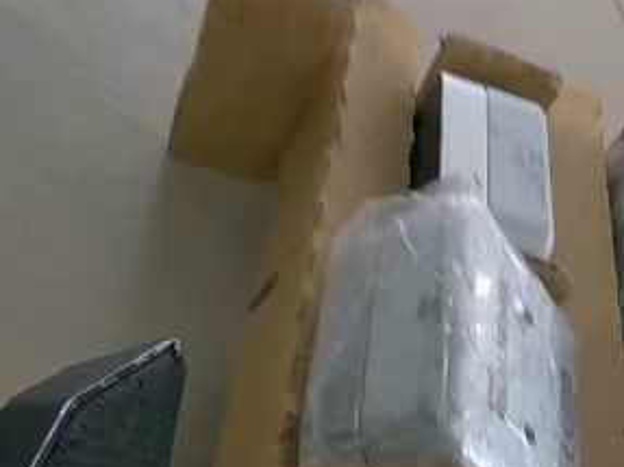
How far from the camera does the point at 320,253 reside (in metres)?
0.14

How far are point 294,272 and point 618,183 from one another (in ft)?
0.27

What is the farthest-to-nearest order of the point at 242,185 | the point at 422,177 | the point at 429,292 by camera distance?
1. the point at 242,185
2. the point at 422,177
3. the point at 429,292

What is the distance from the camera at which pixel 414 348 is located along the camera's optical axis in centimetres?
11.7

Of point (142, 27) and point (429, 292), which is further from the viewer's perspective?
point (142, 27)

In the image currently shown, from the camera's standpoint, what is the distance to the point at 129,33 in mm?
208

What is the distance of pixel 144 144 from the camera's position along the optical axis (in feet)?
0.63

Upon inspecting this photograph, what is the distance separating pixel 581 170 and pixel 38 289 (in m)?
0.11

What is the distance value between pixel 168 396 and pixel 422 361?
35 mm

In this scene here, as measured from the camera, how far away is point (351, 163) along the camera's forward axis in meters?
0.16

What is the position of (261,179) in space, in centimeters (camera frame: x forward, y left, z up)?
(19.4, 1.1, 1.2)

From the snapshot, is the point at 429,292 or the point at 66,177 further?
the point at 66,177

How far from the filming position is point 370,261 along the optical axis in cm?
13.1

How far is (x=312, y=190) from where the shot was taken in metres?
0.16

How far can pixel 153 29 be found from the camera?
211 millimetres

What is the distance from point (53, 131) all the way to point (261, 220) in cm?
4.6

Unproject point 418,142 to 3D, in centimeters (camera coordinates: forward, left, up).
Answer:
(16.5, -2.1, 1.7)

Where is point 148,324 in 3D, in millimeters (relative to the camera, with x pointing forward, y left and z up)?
(165, 30, -17)

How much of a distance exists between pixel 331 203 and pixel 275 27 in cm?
4.0

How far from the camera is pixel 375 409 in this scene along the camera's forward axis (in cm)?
11.3

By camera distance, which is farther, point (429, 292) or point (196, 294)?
point (196, 294)

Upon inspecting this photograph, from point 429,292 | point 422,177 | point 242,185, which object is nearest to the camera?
point 429,292

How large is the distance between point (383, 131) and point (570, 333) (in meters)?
0.05
